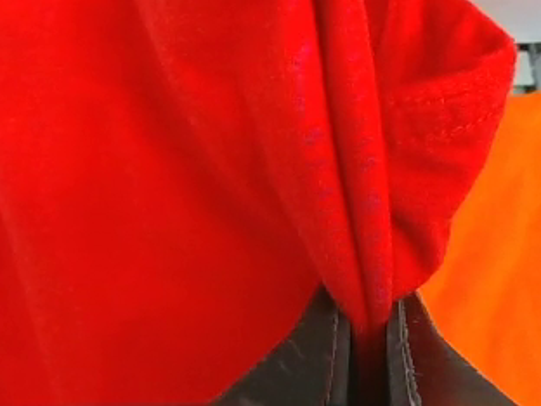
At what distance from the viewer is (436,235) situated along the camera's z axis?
0.428 feet

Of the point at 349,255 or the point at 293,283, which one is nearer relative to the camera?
the point at 349,255

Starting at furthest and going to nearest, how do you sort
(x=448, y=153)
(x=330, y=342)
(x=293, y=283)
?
1. (x=293, y=283)
2. (x=448, y=153)
3. (x=330, y=342)

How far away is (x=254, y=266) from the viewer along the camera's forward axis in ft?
0.509

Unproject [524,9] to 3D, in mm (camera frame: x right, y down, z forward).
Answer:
(129, -99, 333)

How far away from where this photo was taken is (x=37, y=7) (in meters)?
0.173

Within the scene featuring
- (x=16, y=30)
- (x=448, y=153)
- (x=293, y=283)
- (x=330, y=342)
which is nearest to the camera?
(x=330, y=342)

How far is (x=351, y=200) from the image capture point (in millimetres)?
118

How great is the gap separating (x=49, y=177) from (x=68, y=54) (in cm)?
3.0

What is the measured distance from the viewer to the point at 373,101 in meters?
0.120

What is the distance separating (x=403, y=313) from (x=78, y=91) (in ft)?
0.326

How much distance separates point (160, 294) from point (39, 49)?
0.066m

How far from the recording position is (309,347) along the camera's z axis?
10.1 centimetres

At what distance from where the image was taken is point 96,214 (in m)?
0.171

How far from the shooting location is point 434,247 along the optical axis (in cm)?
13.1

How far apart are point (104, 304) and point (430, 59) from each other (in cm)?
9.6

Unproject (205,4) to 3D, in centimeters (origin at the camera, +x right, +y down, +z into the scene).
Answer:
(-1.2, -3.8, 13.5)

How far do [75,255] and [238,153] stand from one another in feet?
0.173

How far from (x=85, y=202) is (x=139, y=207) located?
0.013 m

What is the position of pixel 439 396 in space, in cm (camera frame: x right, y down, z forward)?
(2.0, 2.3, 8.0)

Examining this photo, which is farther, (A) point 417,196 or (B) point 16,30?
(B) point 16,30

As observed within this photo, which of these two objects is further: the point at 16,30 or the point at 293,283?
the point at 16,30

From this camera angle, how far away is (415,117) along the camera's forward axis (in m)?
0.125
